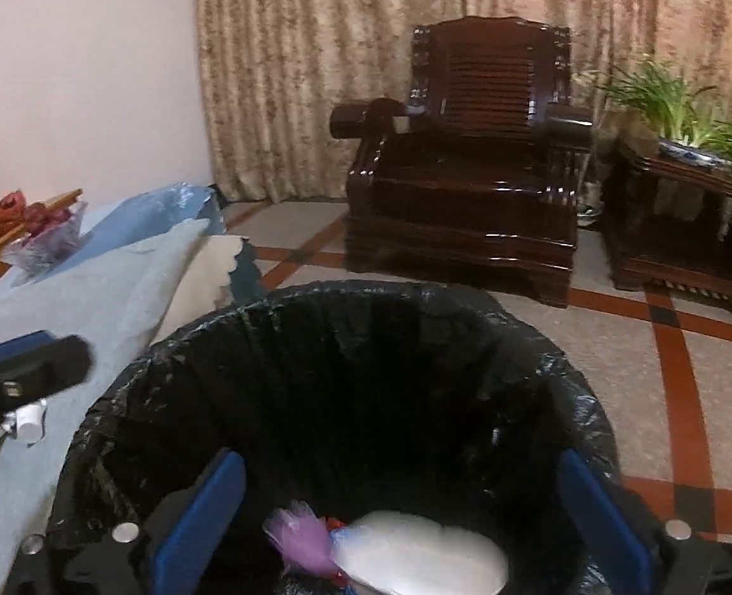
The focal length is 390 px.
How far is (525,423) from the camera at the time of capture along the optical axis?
0.714ft

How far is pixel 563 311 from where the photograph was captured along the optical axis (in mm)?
1115

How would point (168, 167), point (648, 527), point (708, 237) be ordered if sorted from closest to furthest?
point (648, 527)
point (708, 237)
point (168, 167)

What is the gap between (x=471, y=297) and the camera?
28.1 centimetres

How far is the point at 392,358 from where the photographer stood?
309mm

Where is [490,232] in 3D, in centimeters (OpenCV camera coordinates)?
(38.1, -20.7, 114.7)

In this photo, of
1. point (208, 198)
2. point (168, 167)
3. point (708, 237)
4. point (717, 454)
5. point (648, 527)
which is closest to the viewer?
point (648, 527)

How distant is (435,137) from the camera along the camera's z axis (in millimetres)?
1611

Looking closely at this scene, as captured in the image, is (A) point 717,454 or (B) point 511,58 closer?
(A) point 717,454

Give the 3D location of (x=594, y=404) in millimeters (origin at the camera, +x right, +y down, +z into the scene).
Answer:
(128, 58, 185)

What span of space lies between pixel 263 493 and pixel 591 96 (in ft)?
5.987

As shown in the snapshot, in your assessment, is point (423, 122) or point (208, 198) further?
point (423, 122)

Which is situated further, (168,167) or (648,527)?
(168,167)

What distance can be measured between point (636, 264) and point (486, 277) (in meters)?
0.560

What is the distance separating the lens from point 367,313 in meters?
0.310

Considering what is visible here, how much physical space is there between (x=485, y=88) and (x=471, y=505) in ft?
5.453

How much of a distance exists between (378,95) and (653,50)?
1411mm

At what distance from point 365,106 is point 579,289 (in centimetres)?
95.8

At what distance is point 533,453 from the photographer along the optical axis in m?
0.207

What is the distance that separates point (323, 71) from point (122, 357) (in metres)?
2.106

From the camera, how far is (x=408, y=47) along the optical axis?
164.9cm

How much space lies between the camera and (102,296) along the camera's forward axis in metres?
0.447

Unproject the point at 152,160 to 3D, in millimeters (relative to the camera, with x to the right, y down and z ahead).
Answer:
(-1328, -870, 2047)
